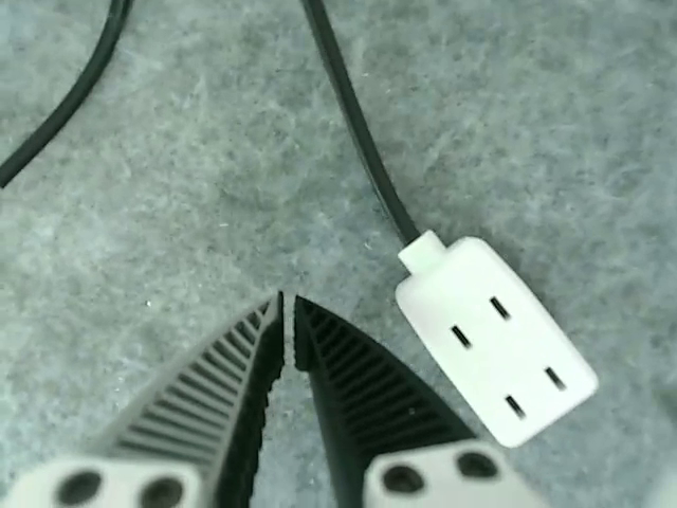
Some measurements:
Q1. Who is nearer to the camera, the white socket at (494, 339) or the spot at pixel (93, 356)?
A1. The white socket at (494, 339)

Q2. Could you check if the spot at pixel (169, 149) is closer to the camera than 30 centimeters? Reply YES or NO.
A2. YES

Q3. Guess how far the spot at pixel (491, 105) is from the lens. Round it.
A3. About 14 centimeters

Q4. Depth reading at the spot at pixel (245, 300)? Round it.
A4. About 15 centimeters

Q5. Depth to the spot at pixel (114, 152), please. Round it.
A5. About 15 centimeters

